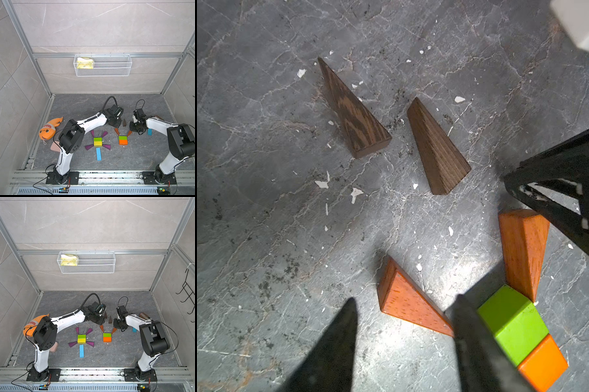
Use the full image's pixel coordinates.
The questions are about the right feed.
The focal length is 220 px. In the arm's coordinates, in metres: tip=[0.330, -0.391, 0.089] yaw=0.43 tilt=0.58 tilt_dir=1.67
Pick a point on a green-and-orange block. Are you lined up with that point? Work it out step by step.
Green-and-orange block: at (513, 322)
Where the gripper would land: (392, 280)
Error right in the image ≈ 0.085 m
Error up in the image ≈ -0.032 m
Image right, in the arm's axes = (cos(yaw), sin(yaw)) = (cos(0.43), sin(0.43)) = (0.909, 0.417)
Image up, in the arm's axes = (-sin(yaw), cos(yaw)) = (-0.417, 0.909)
Move = error right × image right + error up × image up = 0.085 × (0.909, 0.417) + (-0.032) × (-0.417, 0.909) = (0.091, 0.006) m
Target = tip + move = (0.330, -0.391) + (0.091, 0.006) = (0.421, -0.385) m
Distance to move = √(0.091² + 0.006²) = 0.091 m
Lined up (within 0.02 m)? 0.091 ≥ 0.02, so no
